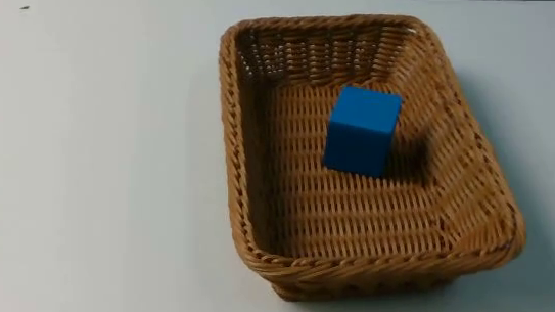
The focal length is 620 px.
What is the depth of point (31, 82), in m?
0.630
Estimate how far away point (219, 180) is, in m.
0.546
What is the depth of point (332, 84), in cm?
62.2
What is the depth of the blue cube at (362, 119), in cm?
51.1
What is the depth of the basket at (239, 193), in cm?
47.5
